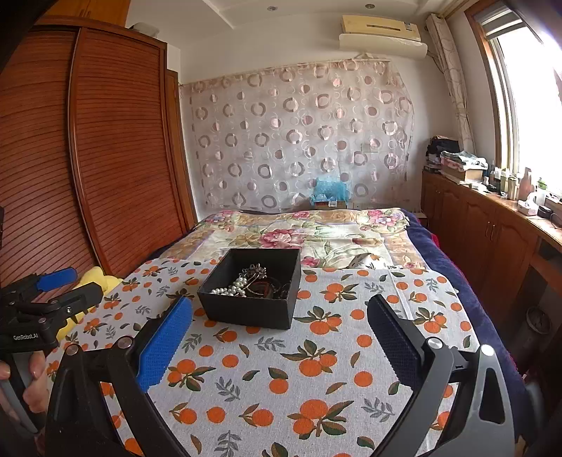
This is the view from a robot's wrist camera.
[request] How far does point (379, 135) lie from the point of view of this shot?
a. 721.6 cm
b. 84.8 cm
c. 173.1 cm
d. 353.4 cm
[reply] c
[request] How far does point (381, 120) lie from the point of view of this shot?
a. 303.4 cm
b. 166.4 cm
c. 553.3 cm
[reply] b
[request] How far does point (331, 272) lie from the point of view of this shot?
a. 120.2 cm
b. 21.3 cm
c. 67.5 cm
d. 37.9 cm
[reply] d
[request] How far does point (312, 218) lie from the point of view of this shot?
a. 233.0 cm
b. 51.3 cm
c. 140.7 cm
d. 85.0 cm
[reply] c
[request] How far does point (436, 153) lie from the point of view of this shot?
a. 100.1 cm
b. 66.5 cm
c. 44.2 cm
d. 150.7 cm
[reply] d
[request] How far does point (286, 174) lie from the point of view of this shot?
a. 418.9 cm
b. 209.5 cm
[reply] b
